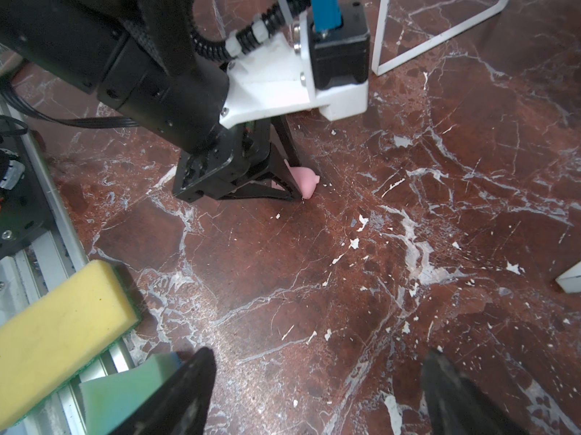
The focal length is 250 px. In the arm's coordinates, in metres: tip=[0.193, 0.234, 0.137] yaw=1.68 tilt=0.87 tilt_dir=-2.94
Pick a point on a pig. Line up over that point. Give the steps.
Pig: pixel (304, 181)
Going straight down, the gripper lands at: (328, 342)
Error right in the image ≈ -0.019 m
Error up in the image ≈ 0.138 m
Image right, in the arm's axes = (cos(yaw), sin(yaw)) = (cos(1.68), sin(1.68)) = (-0.109, 0.994)
Image up, in the arm's axes = (-sin(yaw), cos(yaw)) = (-0.994, -0.109)
Move = error right · image right + error up · image up = -0.019 · (-0.109, 0.994) + 0.138 · (-0.994, -0.109) = (-0.135, -0.034) m
Goal = tip + move = (0.193, 0.234) + (-0.135, -0.034) = (0.058, 0.200) m
Length of the move = √((-0.135)² + (-0.034)²) = 0.139 m
Lined up before moving (within 0.02 m)? 0.139 ≥ 0.02, so no
